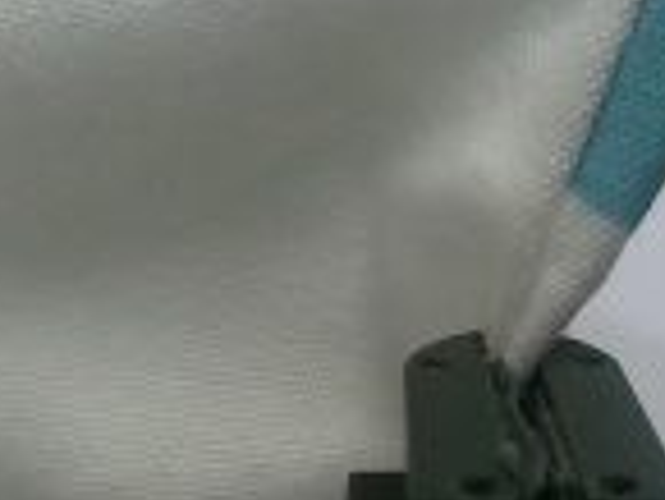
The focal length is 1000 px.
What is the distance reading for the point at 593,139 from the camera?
0.329ft

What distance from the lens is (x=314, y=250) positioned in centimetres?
12.7

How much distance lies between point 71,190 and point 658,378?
0.908ft

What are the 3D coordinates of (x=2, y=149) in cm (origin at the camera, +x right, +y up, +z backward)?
(-3.8, 1.1, -12.3)

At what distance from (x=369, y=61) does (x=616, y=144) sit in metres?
0.029

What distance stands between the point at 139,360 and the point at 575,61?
0.229 ft

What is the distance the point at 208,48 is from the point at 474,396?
5.0cm

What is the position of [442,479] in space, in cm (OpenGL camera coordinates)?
(0.9, -1.9, -8.0)

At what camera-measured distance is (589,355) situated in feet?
0.376

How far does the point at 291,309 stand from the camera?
0.130 meters

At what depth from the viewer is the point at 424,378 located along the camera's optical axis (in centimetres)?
10.1

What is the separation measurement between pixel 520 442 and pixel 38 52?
8.3cm

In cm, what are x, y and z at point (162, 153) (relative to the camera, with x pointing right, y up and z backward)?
(-2.0, 1.1, -12.2)

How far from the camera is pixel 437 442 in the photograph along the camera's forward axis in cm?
8.6

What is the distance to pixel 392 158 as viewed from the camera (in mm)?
118

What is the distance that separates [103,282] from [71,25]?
0.033m

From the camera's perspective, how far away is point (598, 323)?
38.0 centimetres

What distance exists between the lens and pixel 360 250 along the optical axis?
0.125 meters
